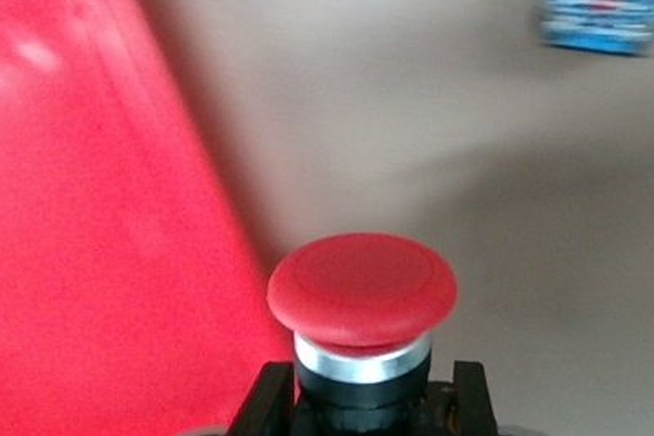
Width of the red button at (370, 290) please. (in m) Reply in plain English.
Looks like 0.040 meters.

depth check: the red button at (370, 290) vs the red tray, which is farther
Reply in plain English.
The red tray is farther.

